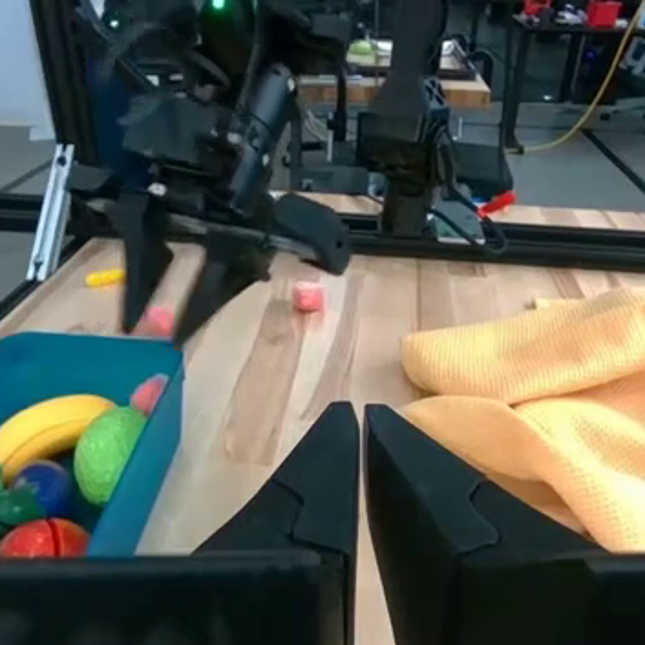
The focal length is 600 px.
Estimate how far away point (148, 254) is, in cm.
35.7
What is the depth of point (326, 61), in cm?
39.9
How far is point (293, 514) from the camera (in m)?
0.07
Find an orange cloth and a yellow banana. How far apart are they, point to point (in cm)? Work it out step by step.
Orange cloth: pixel (642, 404), depth ≈ 40.5 cm
Yellow banana: pixel (41, 430), depth ≈ 35.7 cm
Offset in the image plane ≈ 38.8 cm
Depth offset = 40.5 - 35.7 = 4.8 cm
Total distance = sqrt(offset in the image plane^2 + depth offset^2) = sqrt(38.8^2 + 4.8^2) = 39.1 cm
